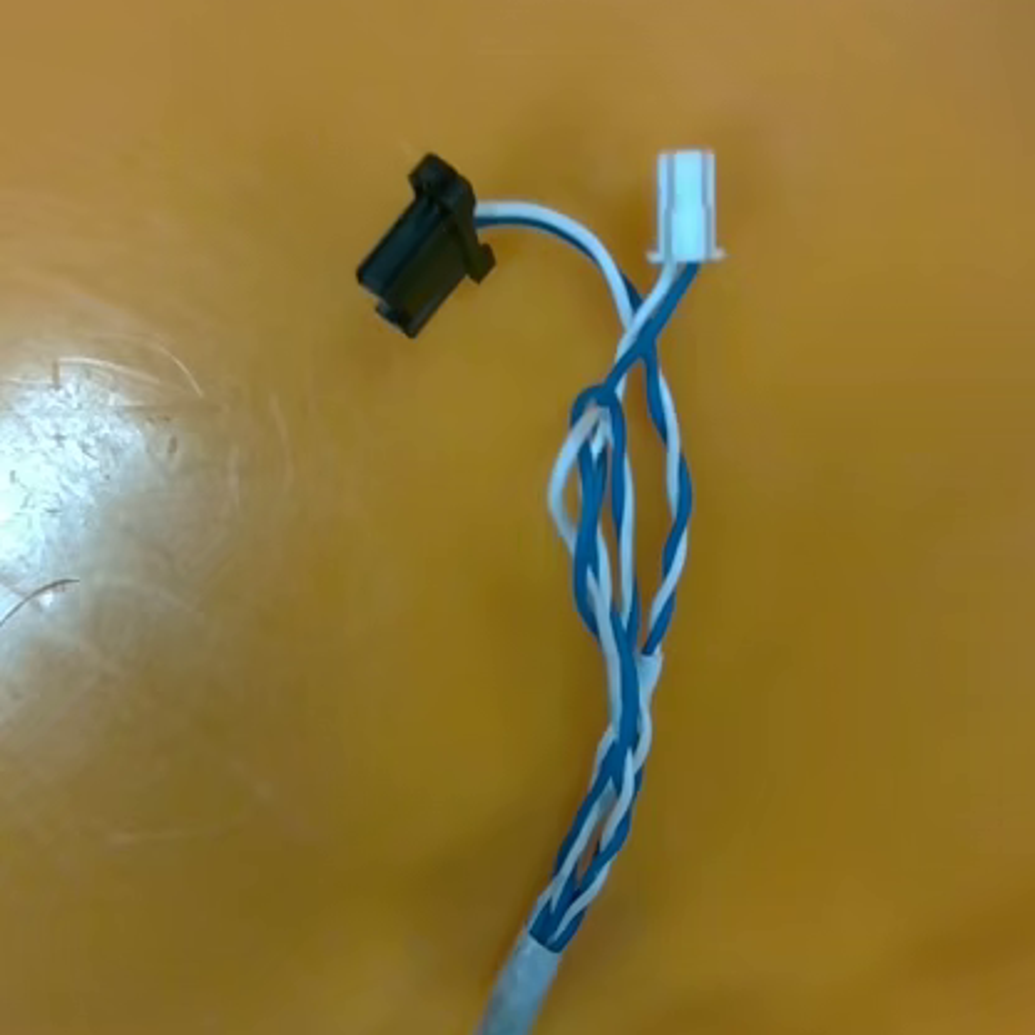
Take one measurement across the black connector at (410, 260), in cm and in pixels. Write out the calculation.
Actual size: about 1.1 cm
Endpoints: (373, 298), (473, 197)
Size in pixels = sqrt((473 - 373)^2 + (298 - 197)^2) = 142 px
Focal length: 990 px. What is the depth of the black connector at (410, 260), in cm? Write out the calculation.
Distance from the camera = focal length * actual size / size in pixels = 990 * 1.1 / 142 = 7.7 cm
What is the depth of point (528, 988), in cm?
11.5
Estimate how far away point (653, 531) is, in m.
0.096
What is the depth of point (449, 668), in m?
0.103
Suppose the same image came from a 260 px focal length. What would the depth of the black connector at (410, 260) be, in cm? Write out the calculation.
Distance from the camera = focal length * actual size / size in pixels = 260 * 1.1 / 142 = 2.0 cm
